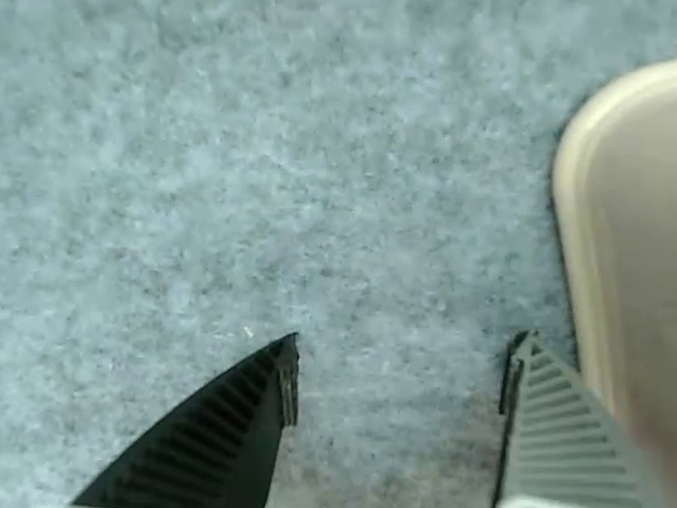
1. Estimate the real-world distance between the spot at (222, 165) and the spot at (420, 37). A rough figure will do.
Roughly 4 cm.
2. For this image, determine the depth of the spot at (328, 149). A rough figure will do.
Roughly 10 cm.
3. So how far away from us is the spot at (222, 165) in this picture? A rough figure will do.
Roughly 10 cm.
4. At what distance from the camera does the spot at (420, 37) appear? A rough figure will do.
Roughly 10 cm.
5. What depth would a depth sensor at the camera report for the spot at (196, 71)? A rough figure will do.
Roughly 10 cm.
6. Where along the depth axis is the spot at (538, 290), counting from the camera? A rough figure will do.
Roughly 11 cm.
